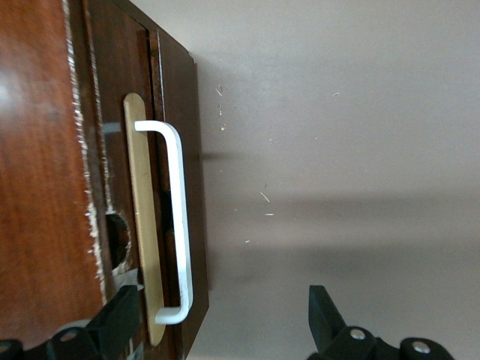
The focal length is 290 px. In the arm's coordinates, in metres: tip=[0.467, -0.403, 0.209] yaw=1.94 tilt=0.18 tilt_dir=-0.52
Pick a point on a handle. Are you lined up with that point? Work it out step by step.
Handle: pixel (179, 217)
Going straight down, the gripper lands at: (257, 198)
Error right in the picture ~ -0.044 m
Error up in the picture ~ 0.025 m (as if seen from straight overhead; perspective puts the point's pixel below the landing spot)
Picture right, in the arm's axes = (cos(yaw), sin(yaw)) = (cos(1.94), sin(1.94)) = (-0.361, 0.933)
Picture up, in the arm's axes = (-sin(yaw), cos(yaw)) = (-0.933, -0.361)
Move = error right * picture right + error up * picture up = -0.044 * (-0.361, 0.933) + 0.025 * (-0.933, -0.361) = (-0.007, -0.050) m
New position = tip + move = (0.467, -0.403) + (-0.007, -0.050) = (0.460, -0.453) m
Distance to move = sqrt((-0.007)**2 + (-0.050)**2) = 0.050 m
Lined up (within 0.02 m)? 0.050 >= 0.02, so no
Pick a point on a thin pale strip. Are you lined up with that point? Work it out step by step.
Thin pale strip: pixel (143, 224)
Going straight down, the gripper lands at: (257, 198)
Error right in the picture ~ -0.070 m
Error up in the picture ~ 0.021 m (as if seen from straight overhead; perspective puts the point's pixel below the landing spot)
Picture right, in the arm's axes = (cos(yaw), sin(yaw)) = (cos(1.94), sin(1.94)) = (-0.361, 0.933)
Picture up, in the arm's axes = (-sin(yaw), cos(yaw)) = (-0.933, -0.361)
Move = error right * picture right + error up * picture up = -0.070 * (-0.361, 0.933) + 0.021 * (-0.933, -0.361) = (0.006, -0.073) m
New position = tip + move = (0.467, -0.403) + (0.006, -0.073) = (0.473, -0.476) m
Distance to move = sqrt(0.006**2 + (-0.073)**2) = 0.073 m
Lined up (within 0.02 m)? 0.073 >= 0.02, so no
